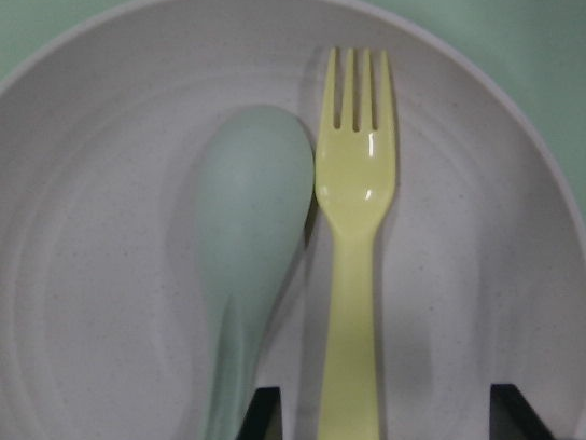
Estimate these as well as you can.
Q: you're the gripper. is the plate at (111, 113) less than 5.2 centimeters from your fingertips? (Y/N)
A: N
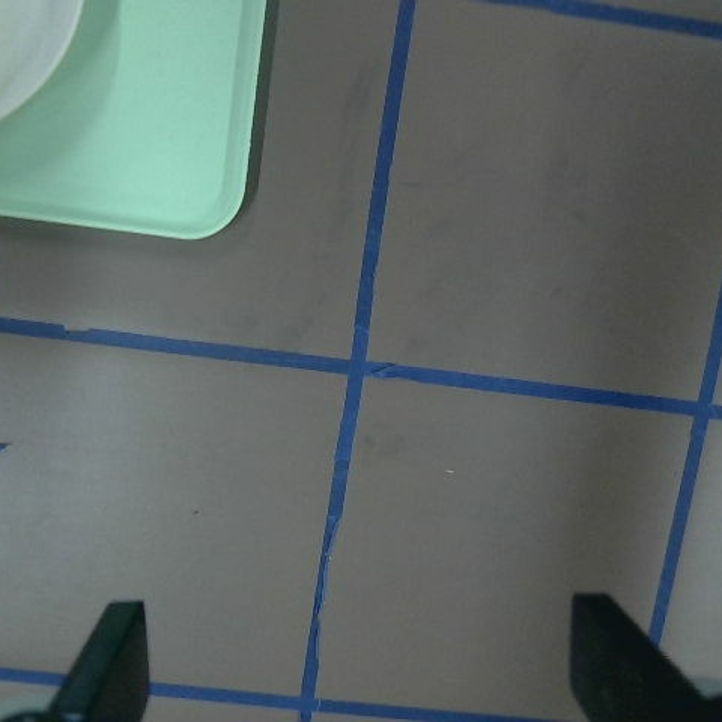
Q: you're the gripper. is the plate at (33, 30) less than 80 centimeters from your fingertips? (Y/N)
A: Y
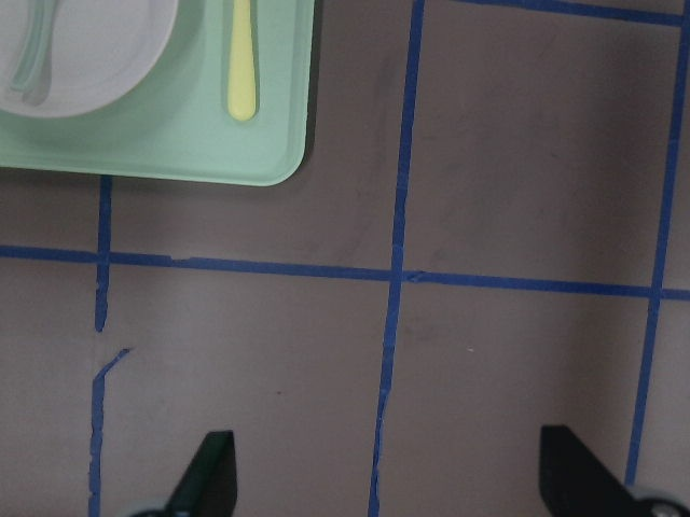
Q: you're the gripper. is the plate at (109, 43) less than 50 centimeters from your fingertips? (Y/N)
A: Y
